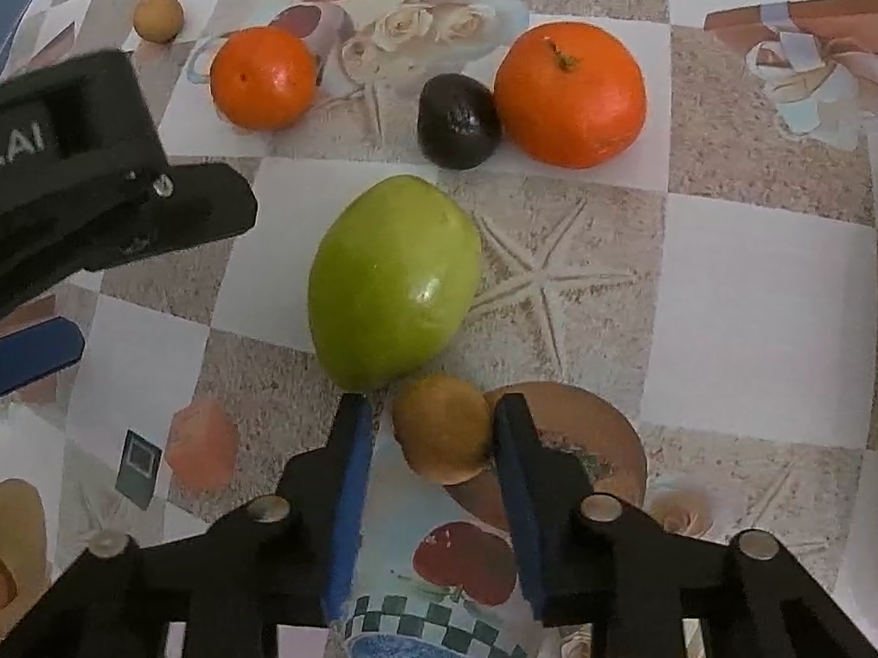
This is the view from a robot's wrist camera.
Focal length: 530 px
**Question:** Rotating the picture 90 degrees counterclockwise, which would sit farther left, the dark fruit @ (x=457, y=121) or the green mango?
**Answer:** the dark fruit

**Question:** In a coordinate system for this image where y increases upward, would the small brown fruit @ (x=439, y=426) get a higher y value than the green mango?
**Answer:** no

**Question:** When handing tools across in bottom-to-top image order, which of the dark fruit @ (x=457, y=121) or the small brown fruit @ (x=439, y=426) passes over last?
**Answer:** the dark fruit

